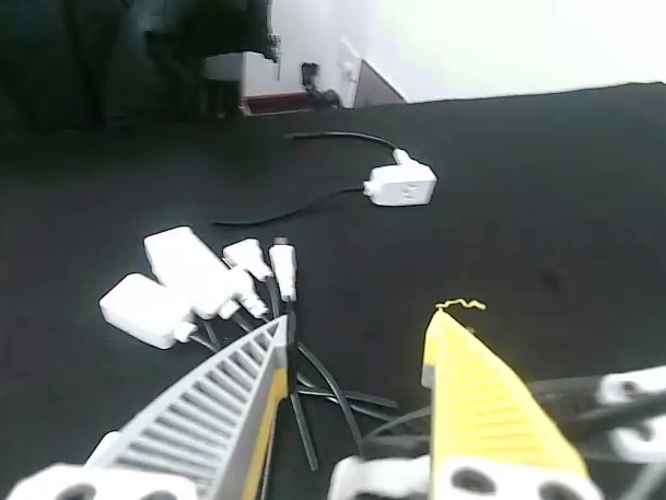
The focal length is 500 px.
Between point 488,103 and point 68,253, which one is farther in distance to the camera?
point 488,103

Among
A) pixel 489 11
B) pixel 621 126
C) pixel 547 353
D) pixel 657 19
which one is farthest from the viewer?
pixel 489 11

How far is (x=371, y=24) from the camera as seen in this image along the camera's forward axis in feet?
4.307

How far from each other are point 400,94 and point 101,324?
3.539ft

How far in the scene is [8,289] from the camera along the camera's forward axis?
317 millimetres

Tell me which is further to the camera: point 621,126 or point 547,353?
point 621,126

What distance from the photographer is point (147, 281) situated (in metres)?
0.311

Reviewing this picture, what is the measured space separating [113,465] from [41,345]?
0.842ft

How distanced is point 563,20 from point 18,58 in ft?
2.473

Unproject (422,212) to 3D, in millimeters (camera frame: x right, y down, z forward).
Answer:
(74, -31, 412)

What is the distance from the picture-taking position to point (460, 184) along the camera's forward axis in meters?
0.444

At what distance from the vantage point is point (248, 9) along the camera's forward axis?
0.431 meters

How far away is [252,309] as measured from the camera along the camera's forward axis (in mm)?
322

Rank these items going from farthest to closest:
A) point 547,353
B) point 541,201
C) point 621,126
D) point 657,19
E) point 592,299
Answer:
point 657,19 > point 621,126 > point 541,201 > point 592,299 > point 547,353

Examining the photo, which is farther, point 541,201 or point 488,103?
point 488,103

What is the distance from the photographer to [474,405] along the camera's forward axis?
0.313 ft

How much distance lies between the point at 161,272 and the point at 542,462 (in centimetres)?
26.9

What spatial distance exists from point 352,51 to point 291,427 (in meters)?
1.345

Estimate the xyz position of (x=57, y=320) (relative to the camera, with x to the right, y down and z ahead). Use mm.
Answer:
(-171, 43, 306)

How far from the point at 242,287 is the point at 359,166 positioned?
18.0cm

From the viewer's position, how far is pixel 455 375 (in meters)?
0.104

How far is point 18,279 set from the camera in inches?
12.70

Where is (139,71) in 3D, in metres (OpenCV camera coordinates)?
(-0.171, -0.157, 0.432)
